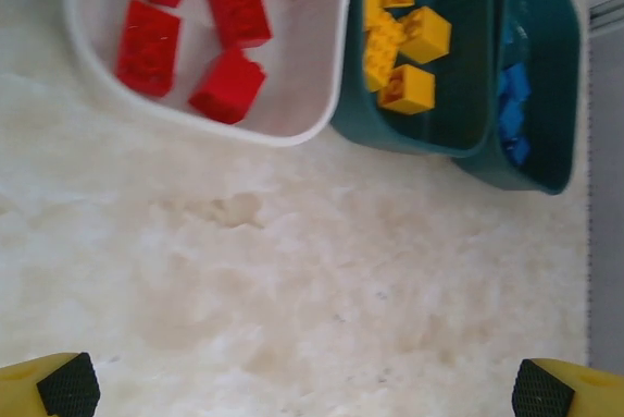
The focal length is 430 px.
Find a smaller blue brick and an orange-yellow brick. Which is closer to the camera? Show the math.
Smaller blue brick: at (520, 89), depth ~ 48.1 cm
Orange-yellow brick: at (385, 38), depth ~ 37.7 cm
Depths: 37.7 < 48.1
Answer: orange-yellow brick
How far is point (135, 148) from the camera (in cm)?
27.5
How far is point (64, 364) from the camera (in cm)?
8.3
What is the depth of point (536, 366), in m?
0.086
